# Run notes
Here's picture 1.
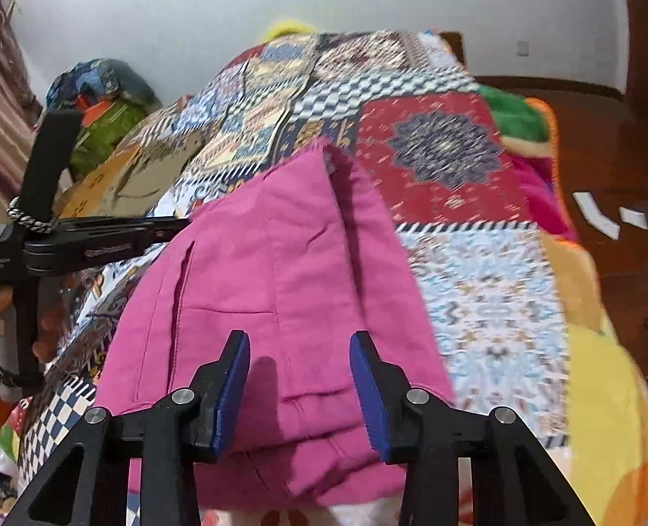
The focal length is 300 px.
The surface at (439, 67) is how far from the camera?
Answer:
about 14.5 inches
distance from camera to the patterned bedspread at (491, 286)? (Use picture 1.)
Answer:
about 6.8 inches
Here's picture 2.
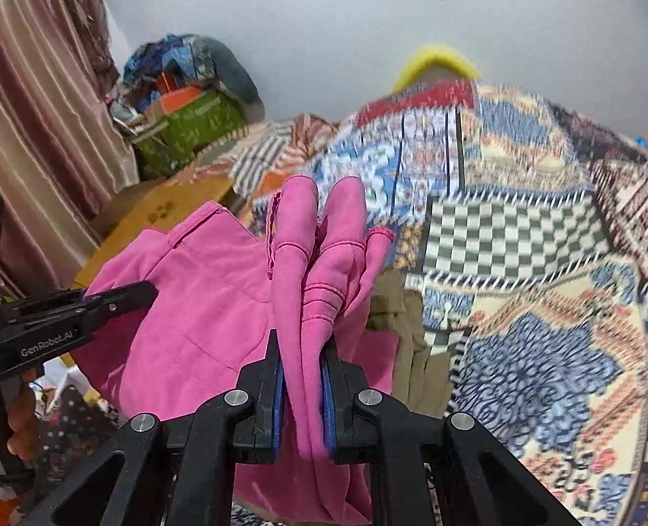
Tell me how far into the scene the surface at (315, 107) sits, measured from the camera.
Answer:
about 52.0 inches
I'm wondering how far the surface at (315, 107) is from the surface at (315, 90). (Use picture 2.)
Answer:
about 3.6 inches
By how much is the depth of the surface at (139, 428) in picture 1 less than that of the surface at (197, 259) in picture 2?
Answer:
5.3 inches
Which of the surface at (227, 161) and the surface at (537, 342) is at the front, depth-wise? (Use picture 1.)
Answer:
the surface at (537, 342)
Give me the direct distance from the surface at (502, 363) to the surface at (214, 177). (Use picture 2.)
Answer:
about 28.1 inches
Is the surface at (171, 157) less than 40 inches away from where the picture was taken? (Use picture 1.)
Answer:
yes
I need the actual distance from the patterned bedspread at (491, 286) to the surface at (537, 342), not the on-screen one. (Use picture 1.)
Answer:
about 1.9 inches
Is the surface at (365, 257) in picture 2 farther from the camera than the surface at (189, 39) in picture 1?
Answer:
no
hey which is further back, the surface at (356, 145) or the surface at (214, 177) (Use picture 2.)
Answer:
the surface at (214, 177)
